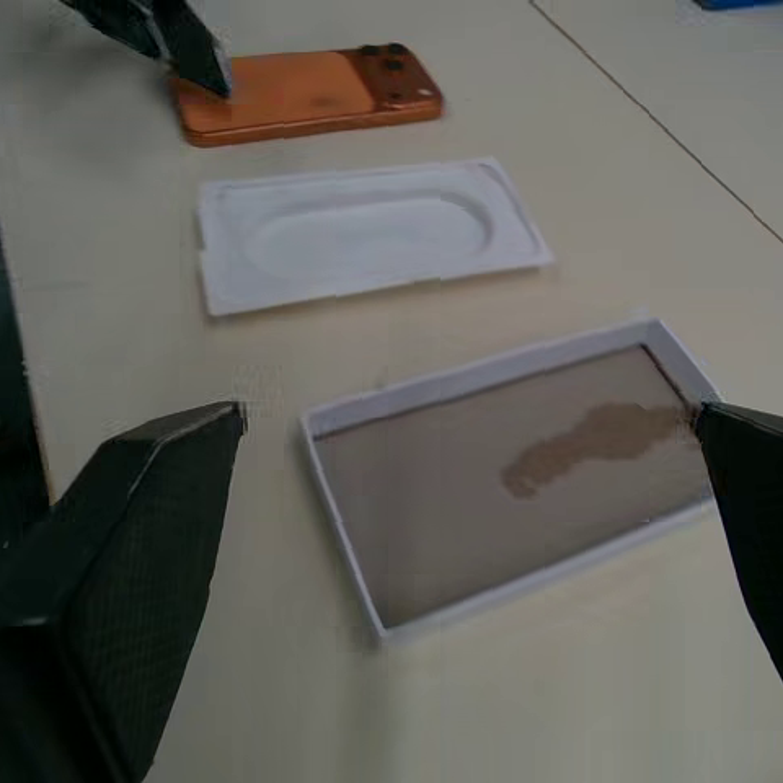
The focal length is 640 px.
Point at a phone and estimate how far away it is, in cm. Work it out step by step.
Location: (304, 93)
Opposite edges: (179, 107), (430, 78)
Size in pixels = √((430 - 179)² + (107 - 78)²) = 253 px
Physical size ≈ 15.6 cm
Distance from the camera = focal length · physical size / size in pixels = 640 · 15.6 / 253 = 39.5 cm
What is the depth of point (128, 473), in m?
0.066
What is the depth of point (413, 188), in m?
0.370
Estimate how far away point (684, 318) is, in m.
0.329
